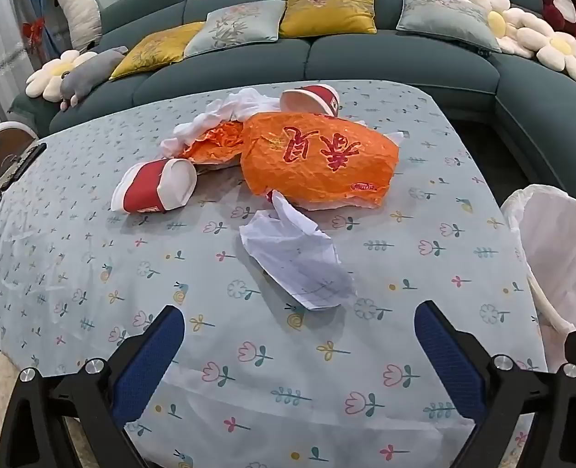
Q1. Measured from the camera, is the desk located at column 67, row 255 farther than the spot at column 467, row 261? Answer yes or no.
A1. yes

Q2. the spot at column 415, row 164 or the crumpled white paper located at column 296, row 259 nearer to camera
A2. When the spot at column 415, row 164 and the crumpled white paper located at column 296, row 259 are compared by distance to the camera, the closer is the crumpled white paper located at column 296, row 259.

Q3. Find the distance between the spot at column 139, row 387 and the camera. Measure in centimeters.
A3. Looking through the camera, the spot at column 139, row 387 is about 7.1 cm away.

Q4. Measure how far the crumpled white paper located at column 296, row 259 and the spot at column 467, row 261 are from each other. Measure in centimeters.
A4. Measured in 3D, the distance from the crumpled white paper located at column 296, row 259 to the spot at column 467, row 261 is 14.0 cm.

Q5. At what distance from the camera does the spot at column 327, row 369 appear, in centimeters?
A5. The distance between the lens and the spot at column 327, row 369 is 16.3 cm.

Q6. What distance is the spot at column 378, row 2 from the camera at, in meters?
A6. The estimated depth of the spot at column 378, row 2 from the camera is 0.926 m.

